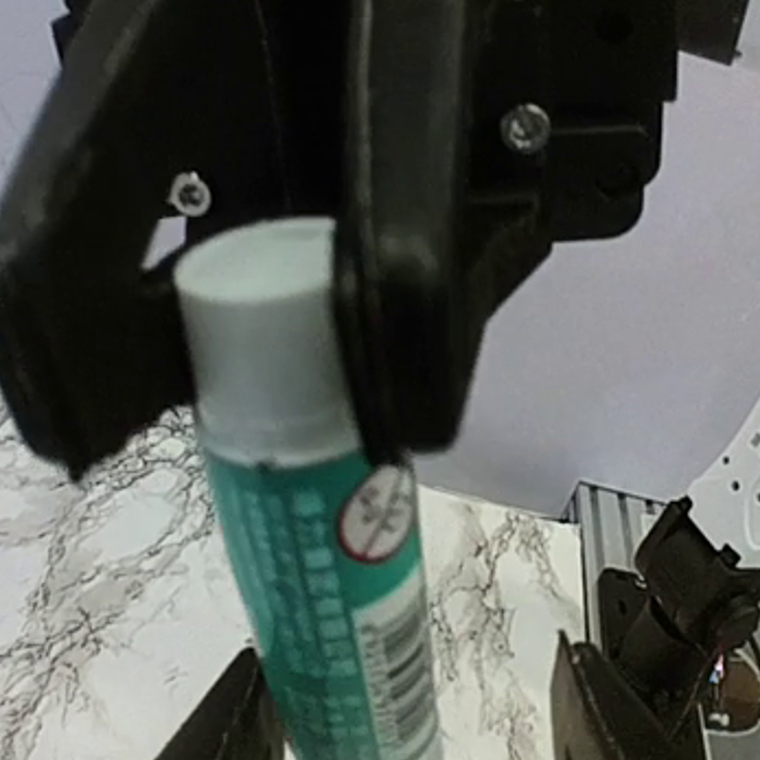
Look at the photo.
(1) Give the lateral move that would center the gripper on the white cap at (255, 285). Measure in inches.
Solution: For the white cap at (255, 285): 0.5 in left.
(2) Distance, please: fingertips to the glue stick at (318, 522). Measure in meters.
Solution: 0.051 m from the fingertips.
